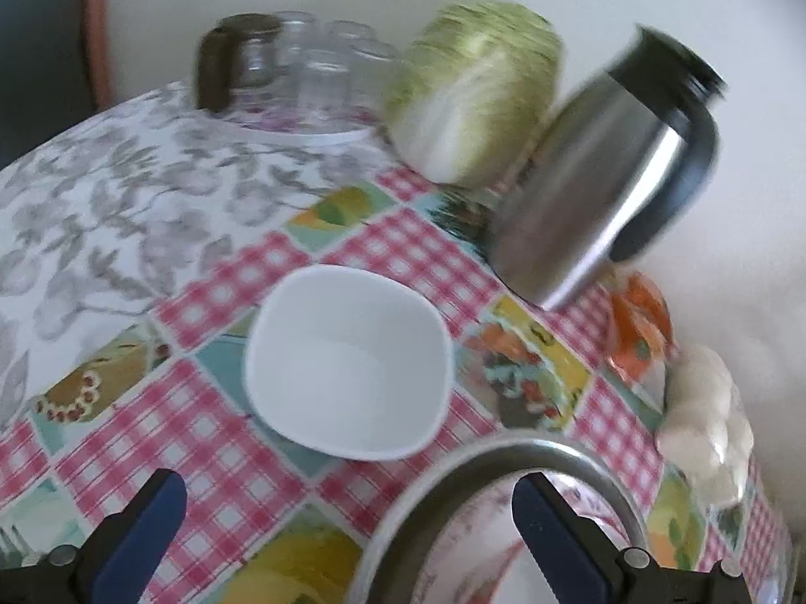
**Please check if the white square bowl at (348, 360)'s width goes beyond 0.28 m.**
No.

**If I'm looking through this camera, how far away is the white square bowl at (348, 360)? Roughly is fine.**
Its depth is about 27 cm.

